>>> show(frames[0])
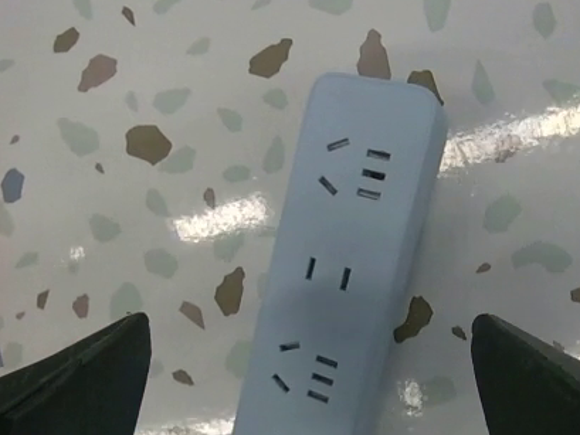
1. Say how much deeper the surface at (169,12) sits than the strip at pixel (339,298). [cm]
5.0 cm
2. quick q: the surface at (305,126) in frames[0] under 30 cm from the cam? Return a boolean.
true
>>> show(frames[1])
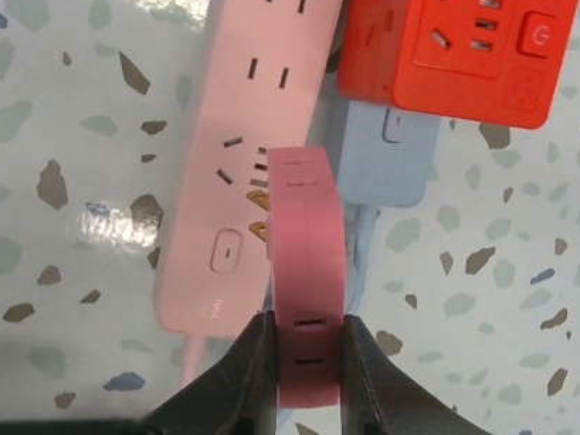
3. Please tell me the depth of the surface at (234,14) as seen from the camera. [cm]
21.0 cm
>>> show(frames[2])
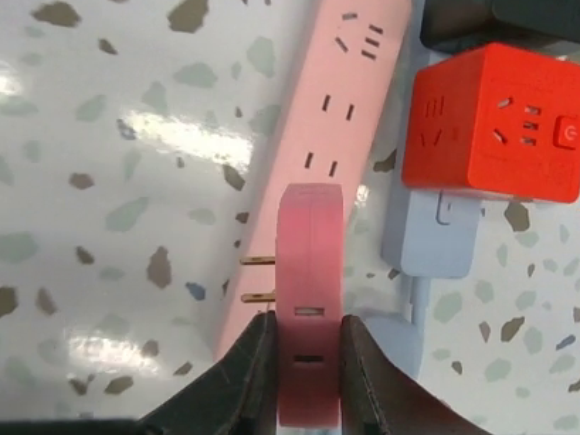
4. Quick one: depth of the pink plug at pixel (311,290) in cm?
13.5 cm
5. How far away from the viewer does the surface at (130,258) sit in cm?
27.5 cm
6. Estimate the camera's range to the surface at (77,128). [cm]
26.5 cm
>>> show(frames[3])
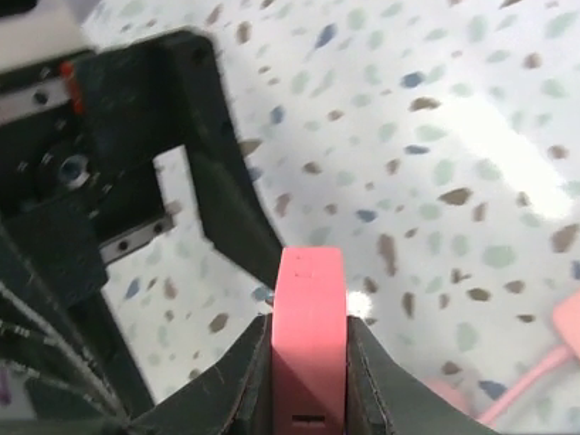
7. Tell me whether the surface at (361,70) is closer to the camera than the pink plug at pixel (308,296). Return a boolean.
false
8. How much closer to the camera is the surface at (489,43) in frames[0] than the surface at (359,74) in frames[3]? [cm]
23.8 cm
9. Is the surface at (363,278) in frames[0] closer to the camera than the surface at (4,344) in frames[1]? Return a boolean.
true
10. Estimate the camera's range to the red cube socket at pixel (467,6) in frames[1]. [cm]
17.3 cm
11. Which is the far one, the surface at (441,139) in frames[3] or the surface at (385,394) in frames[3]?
the surface at (441,139) in frames[3]
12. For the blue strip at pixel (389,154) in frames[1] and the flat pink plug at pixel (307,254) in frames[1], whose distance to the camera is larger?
the blue strip
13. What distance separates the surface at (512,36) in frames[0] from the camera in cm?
19.4 cm
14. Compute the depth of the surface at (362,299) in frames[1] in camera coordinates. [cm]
29.4 cm
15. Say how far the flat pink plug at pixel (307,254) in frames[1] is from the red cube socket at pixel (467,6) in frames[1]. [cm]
10.1 cm
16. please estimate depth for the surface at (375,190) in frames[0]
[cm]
17.8 cm
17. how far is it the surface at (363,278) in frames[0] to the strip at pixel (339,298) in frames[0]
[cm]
1.1 cm
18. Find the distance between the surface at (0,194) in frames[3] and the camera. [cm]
22.8 cm
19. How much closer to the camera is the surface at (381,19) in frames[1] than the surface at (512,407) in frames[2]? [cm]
16.1 cm
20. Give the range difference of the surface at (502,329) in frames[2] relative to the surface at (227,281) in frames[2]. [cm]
5.1 cm
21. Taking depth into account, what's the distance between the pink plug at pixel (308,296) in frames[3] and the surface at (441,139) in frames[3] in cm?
29.1 cm
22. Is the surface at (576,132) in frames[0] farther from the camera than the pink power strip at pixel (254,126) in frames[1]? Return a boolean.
false
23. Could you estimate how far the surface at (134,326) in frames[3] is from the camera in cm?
49.7 cm
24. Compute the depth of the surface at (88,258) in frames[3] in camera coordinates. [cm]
25.2 cm
